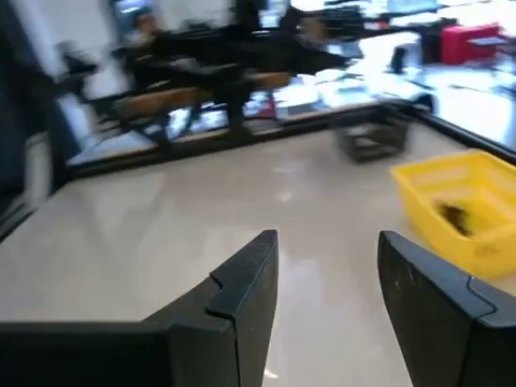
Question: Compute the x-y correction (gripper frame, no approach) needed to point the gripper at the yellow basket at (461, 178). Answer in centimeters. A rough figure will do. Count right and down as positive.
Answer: (18, 8)

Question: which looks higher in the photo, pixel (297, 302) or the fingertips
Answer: the fingertips

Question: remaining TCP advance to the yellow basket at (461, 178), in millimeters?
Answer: 297

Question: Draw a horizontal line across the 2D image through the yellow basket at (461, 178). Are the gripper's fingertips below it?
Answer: yes

